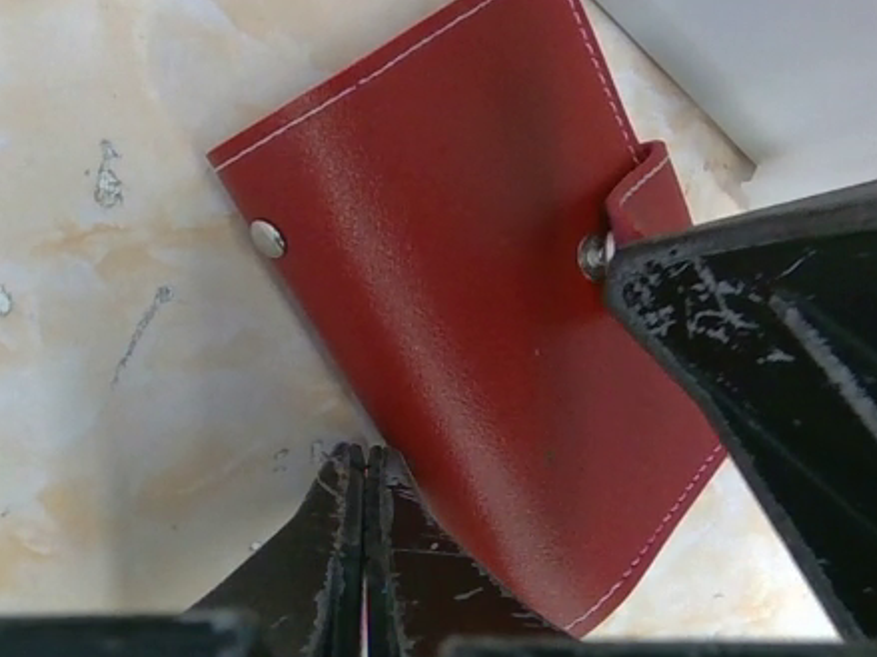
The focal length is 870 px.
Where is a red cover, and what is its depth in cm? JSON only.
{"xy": [436, 174], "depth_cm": 14.7}
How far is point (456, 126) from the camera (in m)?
0.148
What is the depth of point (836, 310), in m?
0.107
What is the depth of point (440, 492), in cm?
15.2
